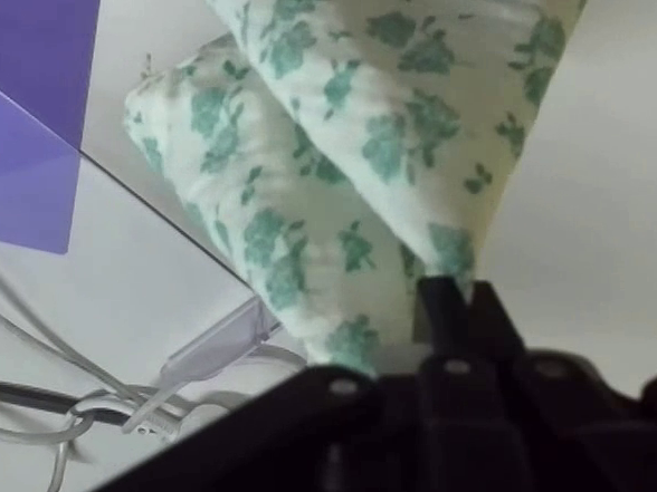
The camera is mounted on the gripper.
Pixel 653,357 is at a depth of sixty-three centimetres.
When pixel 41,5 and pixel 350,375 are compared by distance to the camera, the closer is pixel 350,375.
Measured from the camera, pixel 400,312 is eighteen centimetres away.
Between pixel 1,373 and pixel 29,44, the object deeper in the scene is pixel 1,373.
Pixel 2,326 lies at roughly fifty-nine centimetres from the camera.
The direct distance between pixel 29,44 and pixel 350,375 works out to forty-three centimetres.
